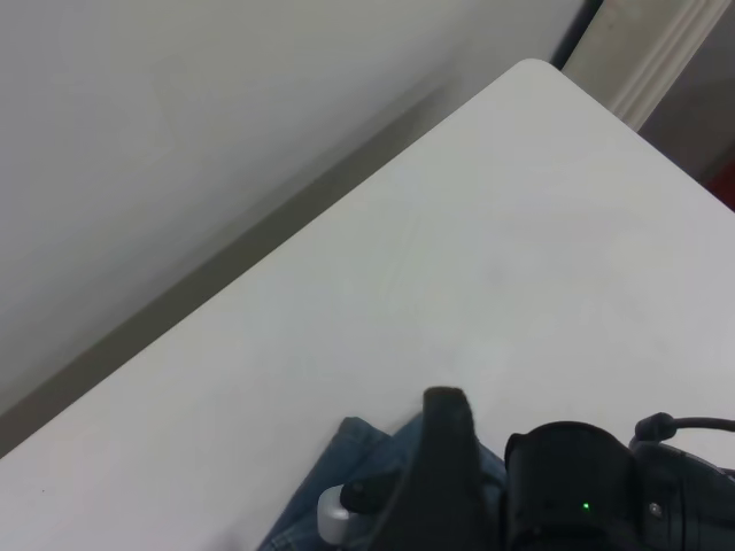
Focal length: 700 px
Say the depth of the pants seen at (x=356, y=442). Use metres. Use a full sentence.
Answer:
The z-distance from the camera to the pants seen at (x=356, y=442) is 0.514 metres.
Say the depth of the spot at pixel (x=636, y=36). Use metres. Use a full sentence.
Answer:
The z-distance from the camera to the spot at pixel (x=636, y=36) is 1.083 metres.
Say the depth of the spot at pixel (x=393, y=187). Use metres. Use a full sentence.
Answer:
The z-distance from the camera to the spot at pixel (x=393, y=187) is 0.635 metres.
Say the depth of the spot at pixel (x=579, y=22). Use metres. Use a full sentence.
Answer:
The z-distance from the camera to the spot at pixel (x=579, y=22) is 1.116 metres.
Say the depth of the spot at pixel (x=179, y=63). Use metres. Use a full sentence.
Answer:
The z-distance from the camera to the spot at pixel (x=179, y=63) is 0.425 metres.
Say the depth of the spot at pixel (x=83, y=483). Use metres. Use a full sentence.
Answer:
The z-distance from the camera to the spot at pixel (x=83, y=483) is 0.475 metres.
